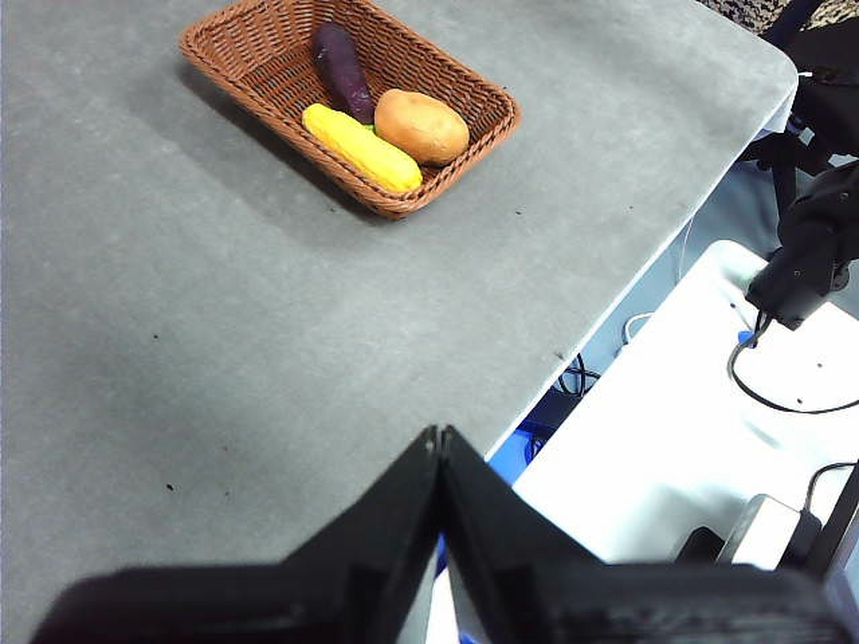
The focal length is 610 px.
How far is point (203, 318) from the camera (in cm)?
48.4
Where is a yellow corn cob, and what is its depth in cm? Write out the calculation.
Pixel: (383, 161)
Edges: (304, 110), (418, 186)
Apparent size = √((418 − 304)² + (186 − 110)²) = 137 px
Physical size ≈ 13.9 cm
Distance from the camera = focal length × physical size / apparent size = 610 × 13.9 / 137 = 61.9 cm
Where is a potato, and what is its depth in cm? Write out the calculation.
Pixel: (412, 121)
Edges: (404, 150), (438, 100)
Apparent size = √((438 − 404)² + (150 − 100)²) = 60 px
Physical size ≈ 6.2 cm
Distance from the camera = focal length × physical size / apparent size = 610 × 6.2 / 60 = 63.0 cm
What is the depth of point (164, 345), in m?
0.468
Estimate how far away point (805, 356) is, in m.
0.556
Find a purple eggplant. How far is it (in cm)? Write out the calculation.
Pixel: (336, 57)
Edges: (323, 82), (361, 68)
Apparent size = √((361 − 323)² + (82 − 68)²) = 40 px
Physical size ≈ 4.2 cm
Distance from the camera = focal length × physical size / apparent size = 610 × 4.2 / 40 = 64.0 cm
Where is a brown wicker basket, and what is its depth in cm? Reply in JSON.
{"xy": [251, 46], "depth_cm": 62.0}
